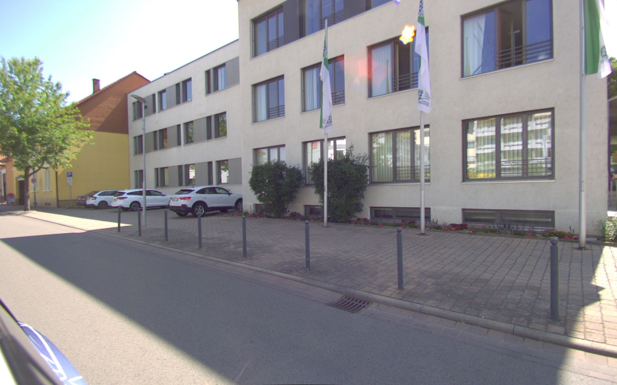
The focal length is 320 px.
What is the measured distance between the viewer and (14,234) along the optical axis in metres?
11.9

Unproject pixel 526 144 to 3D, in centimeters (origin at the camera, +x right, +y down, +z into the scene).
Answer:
(648, -133, 933)

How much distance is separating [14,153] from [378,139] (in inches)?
1001

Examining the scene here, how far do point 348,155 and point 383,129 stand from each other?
162 centimetres

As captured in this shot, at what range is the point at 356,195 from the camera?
11564 millimetres

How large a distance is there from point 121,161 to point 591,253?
3522cm

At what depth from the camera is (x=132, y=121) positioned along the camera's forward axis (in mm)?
31783

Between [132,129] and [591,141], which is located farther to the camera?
[132,129]

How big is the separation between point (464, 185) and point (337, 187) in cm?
406

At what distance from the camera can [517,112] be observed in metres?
9.38

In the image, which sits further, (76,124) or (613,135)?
(76,124)

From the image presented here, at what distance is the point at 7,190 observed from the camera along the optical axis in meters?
41.1

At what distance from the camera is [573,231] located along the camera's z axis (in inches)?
335

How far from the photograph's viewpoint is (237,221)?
14097 millimetres

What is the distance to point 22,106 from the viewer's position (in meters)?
25.6

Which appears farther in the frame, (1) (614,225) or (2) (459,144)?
(2) (459,144)

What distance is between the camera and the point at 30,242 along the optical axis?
32.2ft

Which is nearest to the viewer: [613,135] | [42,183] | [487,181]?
[613,135]

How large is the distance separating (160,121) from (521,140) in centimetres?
2690

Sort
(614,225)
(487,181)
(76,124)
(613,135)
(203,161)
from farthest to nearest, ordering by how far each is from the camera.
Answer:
(76,124) → (203,161) → (487,181) → (613,135) → (614,225)

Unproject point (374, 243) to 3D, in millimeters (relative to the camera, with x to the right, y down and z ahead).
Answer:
(1806, 1285, 8199)

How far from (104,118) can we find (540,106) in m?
34.1

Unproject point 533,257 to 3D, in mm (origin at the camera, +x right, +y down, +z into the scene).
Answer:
(4478, 1241, 6233)
